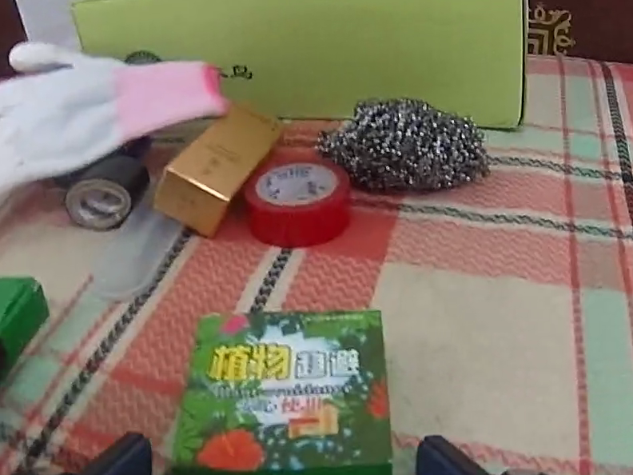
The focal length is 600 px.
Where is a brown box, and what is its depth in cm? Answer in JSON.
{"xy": [201, 179], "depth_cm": 25.1}
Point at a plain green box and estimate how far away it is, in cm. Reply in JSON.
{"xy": [432, 28], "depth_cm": 27.9}
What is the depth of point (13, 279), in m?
0.23
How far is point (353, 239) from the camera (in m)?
0.25
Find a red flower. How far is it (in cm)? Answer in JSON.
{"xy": [232, 450], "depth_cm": 15.7}
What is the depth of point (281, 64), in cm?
32.5
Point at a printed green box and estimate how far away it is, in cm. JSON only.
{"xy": [286, 403], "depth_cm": 16.7}
